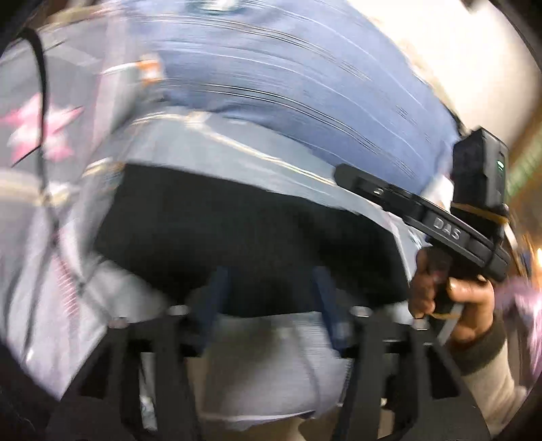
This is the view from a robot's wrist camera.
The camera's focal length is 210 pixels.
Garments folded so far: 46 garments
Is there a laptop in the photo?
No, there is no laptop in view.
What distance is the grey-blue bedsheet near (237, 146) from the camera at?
approx. 0.330 meters
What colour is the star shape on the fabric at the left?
Pink
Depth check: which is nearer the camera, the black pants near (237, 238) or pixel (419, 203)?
pixel (419, 203)
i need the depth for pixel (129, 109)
approx. 0.219 meters
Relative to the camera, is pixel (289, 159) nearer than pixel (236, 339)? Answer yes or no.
no
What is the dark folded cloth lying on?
It is lying on a grey-blue sheet.
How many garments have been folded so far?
So far, 46 garments have been folded.
